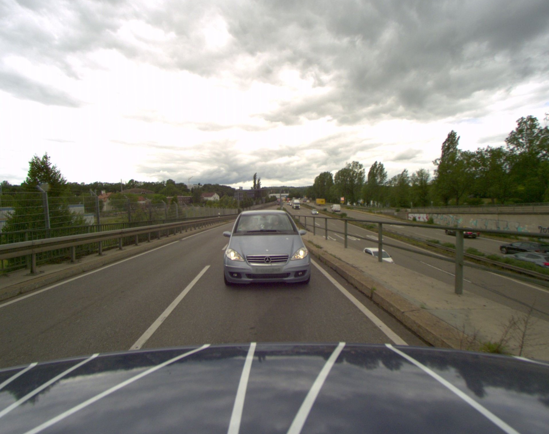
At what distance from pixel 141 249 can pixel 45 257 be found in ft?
16.1

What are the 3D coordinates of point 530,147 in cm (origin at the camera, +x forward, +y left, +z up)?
(4654, -4137, 1134)

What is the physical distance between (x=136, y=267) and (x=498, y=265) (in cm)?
2770

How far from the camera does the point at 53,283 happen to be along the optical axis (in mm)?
5662

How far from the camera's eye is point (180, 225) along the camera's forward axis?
17.2 meters

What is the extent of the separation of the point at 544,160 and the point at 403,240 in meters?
31.3

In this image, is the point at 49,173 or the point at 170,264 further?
the point at 49,173

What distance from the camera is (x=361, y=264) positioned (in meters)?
7.10

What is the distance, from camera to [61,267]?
7136mm

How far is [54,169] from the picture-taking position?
33.8ft

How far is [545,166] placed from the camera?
4411 centimetres

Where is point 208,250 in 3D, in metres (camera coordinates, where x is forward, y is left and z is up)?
(11.27, 2.95, -1.46)

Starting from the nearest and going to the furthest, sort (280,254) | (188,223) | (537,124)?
(280,254)
(188,223)
(537,124)

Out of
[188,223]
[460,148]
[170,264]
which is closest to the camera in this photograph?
[170,264]

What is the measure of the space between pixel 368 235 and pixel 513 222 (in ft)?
60.2

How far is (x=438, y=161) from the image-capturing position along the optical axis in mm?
64631

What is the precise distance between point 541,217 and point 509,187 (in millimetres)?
28716

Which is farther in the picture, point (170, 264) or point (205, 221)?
point (205, 221)

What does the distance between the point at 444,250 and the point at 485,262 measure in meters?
4.46

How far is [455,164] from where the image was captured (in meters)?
60.7

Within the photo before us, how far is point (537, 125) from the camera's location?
48671mm

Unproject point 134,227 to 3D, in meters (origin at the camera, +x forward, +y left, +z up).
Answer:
(12.22, 6.88, -0.50)
